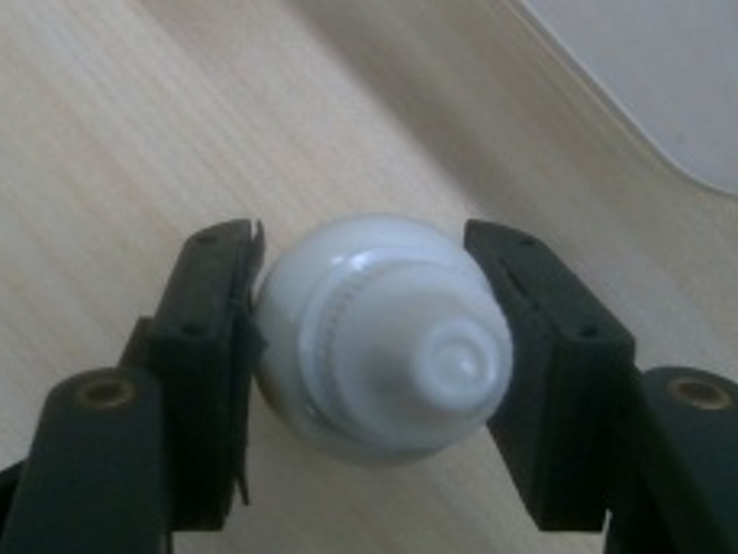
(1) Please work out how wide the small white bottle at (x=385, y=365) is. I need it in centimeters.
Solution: 2.9 cm
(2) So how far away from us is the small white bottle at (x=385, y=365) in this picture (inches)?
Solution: 2.7 in
